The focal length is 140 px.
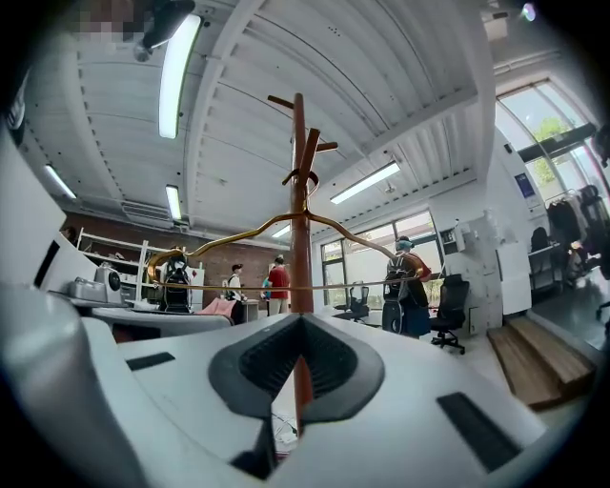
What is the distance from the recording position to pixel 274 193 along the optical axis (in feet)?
9.009

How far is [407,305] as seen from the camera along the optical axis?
1316mm

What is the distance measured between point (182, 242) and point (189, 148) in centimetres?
293.0

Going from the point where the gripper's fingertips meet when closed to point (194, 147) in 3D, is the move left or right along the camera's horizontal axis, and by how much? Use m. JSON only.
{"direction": "left", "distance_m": 1.422}

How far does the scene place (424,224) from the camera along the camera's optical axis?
269.3 centimetres

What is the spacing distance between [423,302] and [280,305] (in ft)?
8.057

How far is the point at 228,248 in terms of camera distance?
404.0cm

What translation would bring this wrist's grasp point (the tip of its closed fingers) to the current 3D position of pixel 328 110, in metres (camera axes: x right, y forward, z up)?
(0.269, 1.181, 1.557)

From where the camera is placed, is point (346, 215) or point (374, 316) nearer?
point (374, 316)

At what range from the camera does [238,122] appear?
136.0 cm

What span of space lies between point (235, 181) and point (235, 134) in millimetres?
941

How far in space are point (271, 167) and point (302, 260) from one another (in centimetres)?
236.4

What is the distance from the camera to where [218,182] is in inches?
89.62

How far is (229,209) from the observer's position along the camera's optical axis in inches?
121.99

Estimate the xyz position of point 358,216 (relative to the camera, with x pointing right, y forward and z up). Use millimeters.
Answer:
(1472, 3785, 690)

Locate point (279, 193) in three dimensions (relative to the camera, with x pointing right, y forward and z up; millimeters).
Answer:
(-515, 2788, 966)

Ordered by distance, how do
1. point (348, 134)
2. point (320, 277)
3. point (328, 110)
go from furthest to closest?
1. point (320, 277)
2. point (348, 134)
3. point (328, 110)

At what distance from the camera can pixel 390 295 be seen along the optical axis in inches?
59.29

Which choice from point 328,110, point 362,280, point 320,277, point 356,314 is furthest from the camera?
point 320,277

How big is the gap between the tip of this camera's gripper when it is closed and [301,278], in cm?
7.0

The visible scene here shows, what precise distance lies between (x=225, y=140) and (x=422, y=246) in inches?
164.06

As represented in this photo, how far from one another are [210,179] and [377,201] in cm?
355.9

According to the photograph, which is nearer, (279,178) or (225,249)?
(279,178)

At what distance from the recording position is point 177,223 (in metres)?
2.981

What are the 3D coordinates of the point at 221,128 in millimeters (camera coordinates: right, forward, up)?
(-1053, 1375, 1432)

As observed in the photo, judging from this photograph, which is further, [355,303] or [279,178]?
[355,303]

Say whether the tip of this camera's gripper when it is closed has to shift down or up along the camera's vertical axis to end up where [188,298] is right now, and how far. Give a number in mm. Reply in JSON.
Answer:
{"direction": "down", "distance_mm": 646}
